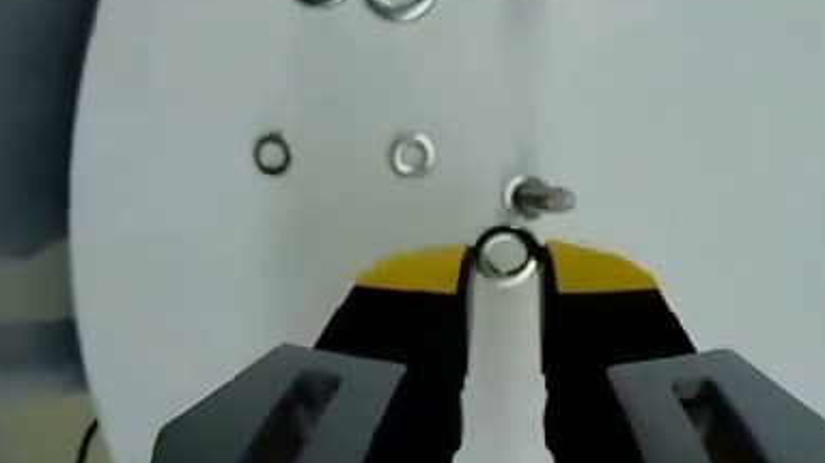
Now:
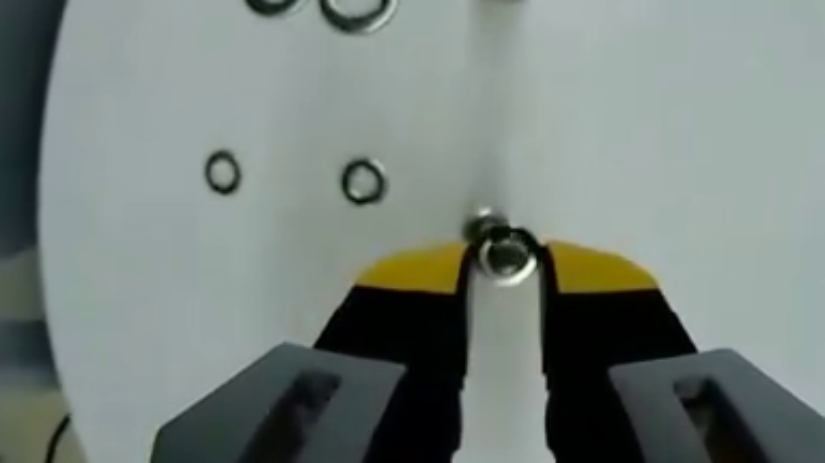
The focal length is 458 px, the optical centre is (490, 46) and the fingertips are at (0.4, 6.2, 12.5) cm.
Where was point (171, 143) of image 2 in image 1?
[216, 129]
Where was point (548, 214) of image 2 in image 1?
[573, 198]
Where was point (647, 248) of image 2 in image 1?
[647, 244]
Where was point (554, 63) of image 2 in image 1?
[579, 46]
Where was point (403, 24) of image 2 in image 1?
[442, 13]
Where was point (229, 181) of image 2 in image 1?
[278, 162]
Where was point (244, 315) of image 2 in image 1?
[272, 305]
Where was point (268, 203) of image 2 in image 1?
[311, 185]
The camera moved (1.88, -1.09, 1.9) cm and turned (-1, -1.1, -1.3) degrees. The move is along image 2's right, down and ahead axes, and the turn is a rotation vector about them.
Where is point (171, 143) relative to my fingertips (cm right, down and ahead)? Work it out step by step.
Same point in image 1: (216, 129)
Lens distortion: too large to triangulate
Estimated depth ~ 16.4 cm
Right of the camera ~ -14.2 cm
Down from the camera ~ 4.3 cm
From the fingertips = (right, down, depth) - fingertips = (-14.2, 4.3, 16.4) - (0.4, 6.2, 12.5) = (-14.6, -1.9, 3.9) cm
If I closed now, would that point be between the fingertips? no
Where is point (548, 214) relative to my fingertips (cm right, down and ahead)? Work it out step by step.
Same point in image 1: (573, 198)
Lens distortion: too large to triangulate
Estimated depth ~ 17.6 cm
Right of the camera ~ 2.3 cm
Down from the camera ~ 6.8 cm
From the fingertips = (right, down, depth) - fingertips = (2.3, 6.8, 17.6) - (0.4, 6.2, 12.5) = (1.9, 0.6, 5.1) cm
If I closed now, would that point be between the fingertips? no
